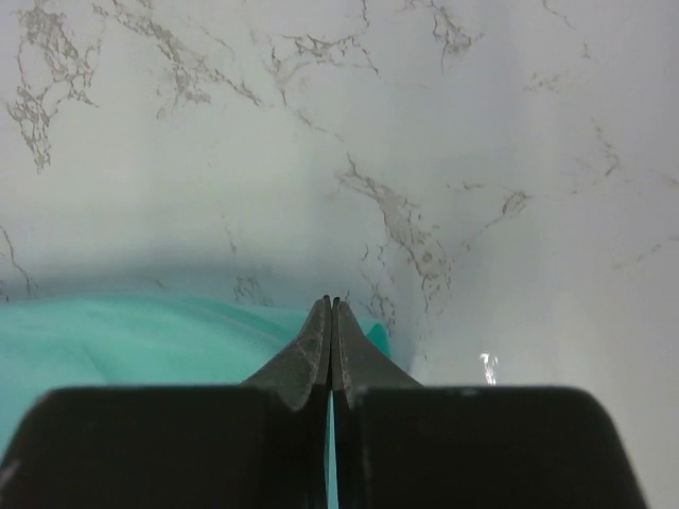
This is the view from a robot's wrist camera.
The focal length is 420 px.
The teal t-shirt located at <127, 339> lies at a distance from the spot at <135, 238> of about 5.5 cm.
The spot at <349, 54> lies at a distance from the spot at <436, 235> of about 9.3 cm.
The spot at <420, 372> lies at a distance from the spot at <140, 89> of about 20.6 cm.
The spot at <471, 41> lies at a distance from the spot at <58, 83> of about 22.8 cm.
